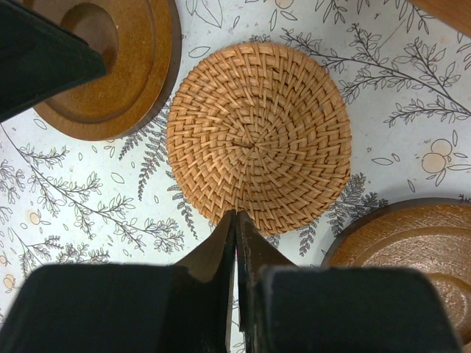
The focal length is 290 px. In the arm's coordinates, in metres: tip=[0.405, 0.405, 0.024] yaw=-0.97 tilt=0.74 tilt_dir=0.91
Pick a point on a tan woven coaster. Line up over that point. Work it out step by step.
Tan woven coaster: pixel (259, 137)
Going straight down, the gripper lands at: (243, 208)
Gap right in the image ≈ 0.010 m
Gap up in the image ≈ 0.040 m
Image right, in the arm's axes = (cos(yaw), sin(yaw)) = (cos(-0.97), sin(-0.97)) = (0.565, -0.825)
Image up, in the arm's axes = (-sin(yaw), cos(yaw)) = (0.825, 0.565)
Move = gap right * image right + gap up * image up = 0.010 * (0.565, -0.825) + 0.040 * (0.825, 0.565) = (0.039, 0.014) m
Goal = tip + move = (0.405, 0.405) + (0.039, 0.014) = (0.444, 0.419) m
Distance to move = sqrt(0.039^2 + 0.014^2) = 0.041 m
Lined up before moving (within 0.02 m)? 0.041 >= 0.02, so no
